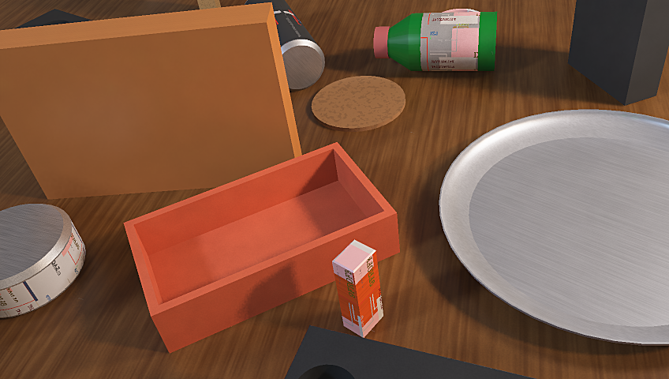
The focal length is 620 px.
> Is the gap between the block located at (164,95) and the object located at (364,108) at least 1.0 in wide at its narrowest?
Yes
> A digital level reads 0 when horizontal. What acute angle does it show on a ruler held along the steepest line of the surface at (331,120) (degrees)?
Roughly 1 degree
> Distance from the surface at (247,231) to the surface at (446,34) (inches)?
Roughly 10.2 in
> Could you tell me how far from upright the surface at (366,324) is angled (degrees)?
Roughly 0 degrees
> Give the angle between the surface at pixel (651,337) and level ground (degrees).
Roughly 25 degrees
